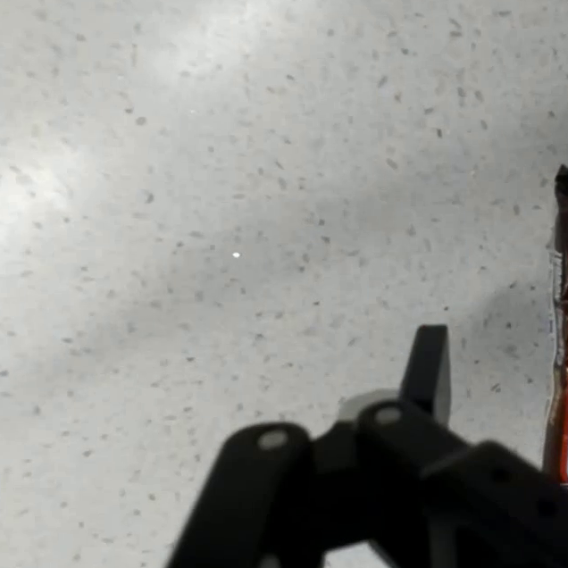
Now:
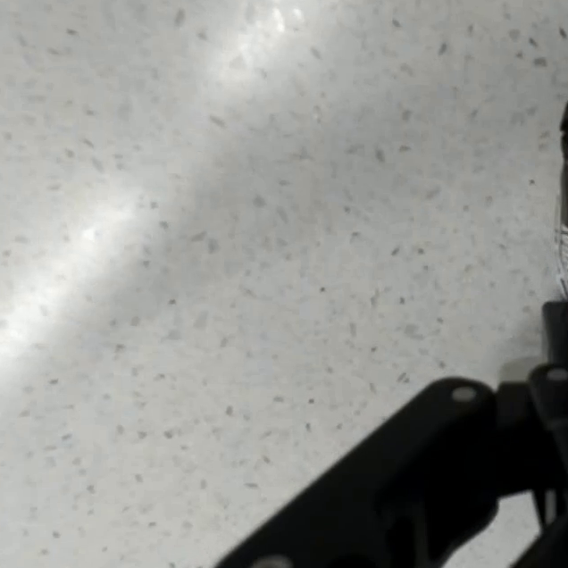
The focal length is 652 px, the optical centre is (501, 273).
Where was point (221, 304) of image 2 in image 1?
[359, 311]
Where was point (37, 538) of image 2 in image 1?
[134, 498]
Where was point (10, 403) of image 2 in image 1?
[146, 373]
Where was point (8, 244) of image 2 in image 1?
[187, 238]
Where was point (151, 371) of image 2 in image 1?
[283, 360]
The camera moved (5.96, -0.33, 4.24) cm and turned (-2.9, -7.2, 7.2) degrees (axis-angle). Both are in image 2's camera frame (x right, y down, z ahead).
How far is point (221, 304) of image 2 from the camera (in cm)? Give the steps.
Same point in image 1: (359, 311)
Lens distortion: small
Without the rotation = (359, 311) rotated by (2.9, 7.2, -7.2) degrees = (447, 290)
Disparity in x = 447 - 221 = 226 px
Pixels from centre = 447 - 501 = -54 px
Depth = (focal length × move right - pixels from centre × move ahead) / disparity = (652 × 5.96 - (-54) × 4.24) / 226 = (3885.92 - (-228.96)) / 226 = 4114.88 / 226 = 18.2 cm
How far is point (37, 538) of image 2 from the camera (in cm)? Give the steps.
Same point in image 1: (134, 498)
Lens distortion: small
Without the rotation = (134, 498) rotated by (2.9, 7.2, -7.2) degrees = (266, 486)
Disparity in x = 266 - 37 = 229 px
Pixels from centre = 266 - 501 = -235 px
Depth = (focal length × move right - pixels from centre × move ahead) / disparity = (652 × 5.96 - (-235) × 4.24) / 229 = (3885.92 - (-996.4)) / 229 = 4882.32 / 229 = 21.3 cm
